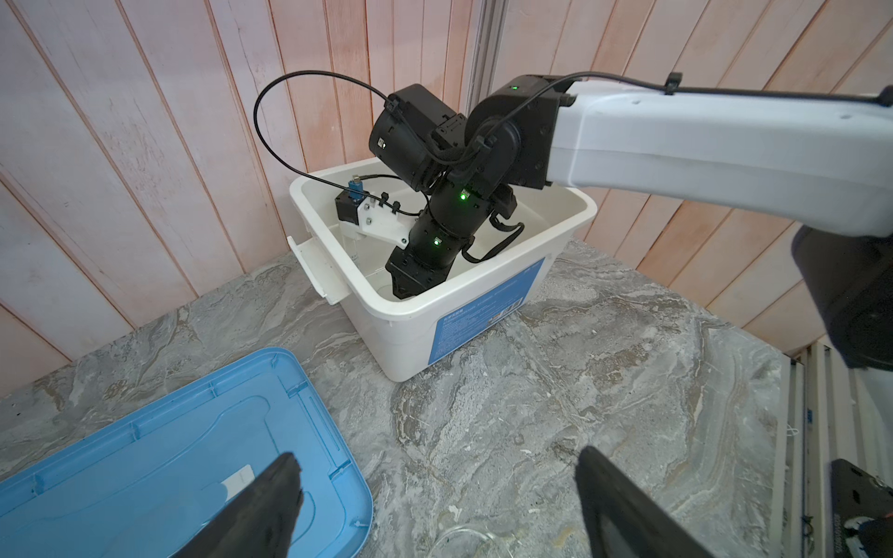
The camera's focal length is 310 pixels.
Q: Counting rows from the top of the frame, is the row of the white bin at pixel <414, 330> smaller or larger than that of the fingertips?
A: The row number is smaller for the white bin at pixel <414, 330>.
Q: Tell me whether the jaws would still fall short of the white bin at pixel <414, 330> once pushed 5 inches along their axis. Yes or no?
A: Yes
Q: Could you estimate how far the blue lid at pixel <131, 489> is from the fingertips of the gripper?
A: Looks like 0.38 metres.
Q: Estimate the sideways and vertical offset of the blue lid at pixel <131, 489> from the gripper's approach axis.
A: In the end effector's frame, pointing the fingers straight at the blue lid at pixel <131, 489> calls for a shift of 0.29 metres to the left and 0.21 metres down.
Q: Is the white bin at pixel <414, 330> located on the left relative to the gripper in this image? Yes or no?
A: Yes
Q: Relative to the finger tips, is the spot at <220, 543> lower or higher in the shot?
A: In the shot, the spot at <220, 543> appears lower than the finger tips.
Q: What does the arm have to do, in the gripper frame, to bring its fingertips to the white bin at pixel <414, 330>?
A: Move 0.02 metres to the left, 0.09 metres down and 0.20 metres forward.
